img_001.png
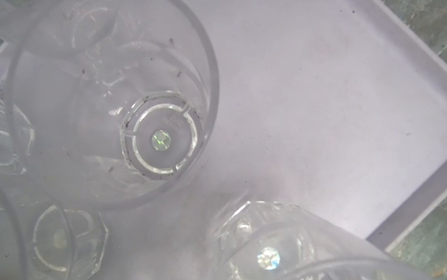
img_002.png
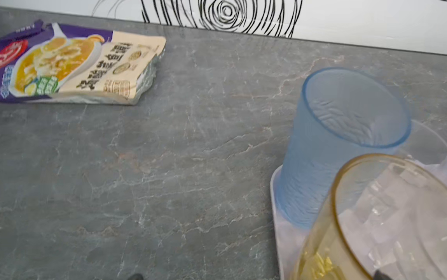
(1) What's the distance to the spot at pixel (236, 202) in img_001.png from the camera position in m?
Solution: 0.180 m
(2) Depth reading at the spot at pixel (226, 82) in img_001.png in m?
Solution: 0.195 m
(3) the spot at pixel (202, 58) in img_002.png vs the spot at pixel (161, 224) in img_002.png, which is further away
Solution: the spot at pixel (202, 58) in img_002.png
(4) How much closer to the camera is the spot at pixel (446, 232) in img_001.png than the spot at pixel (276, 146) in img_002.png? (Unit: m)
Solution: 0.163 m
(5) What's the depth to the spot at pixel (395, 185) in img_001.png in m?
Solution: 0.179 m
